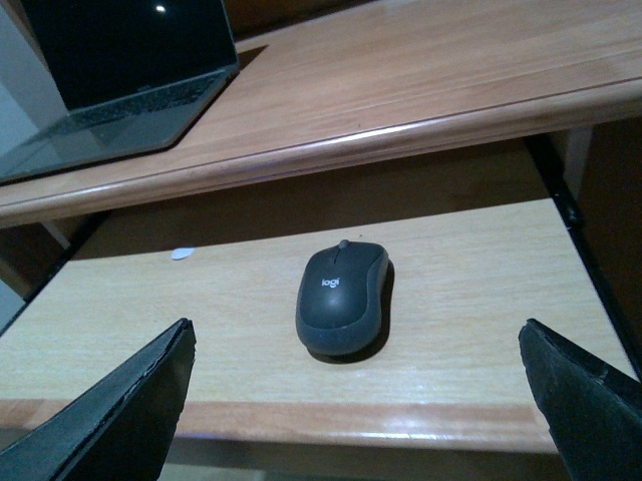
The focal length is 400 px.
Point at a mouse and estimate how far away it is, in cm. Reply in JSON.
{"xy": [342, 297], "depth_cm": 23.5}
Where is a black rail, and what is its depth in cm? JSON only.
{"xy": [566, 216], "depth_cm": 27.8}
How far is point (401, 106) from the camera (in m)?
0.31
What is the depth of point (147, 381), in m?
0.08
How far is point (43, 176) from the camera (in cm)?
41.4
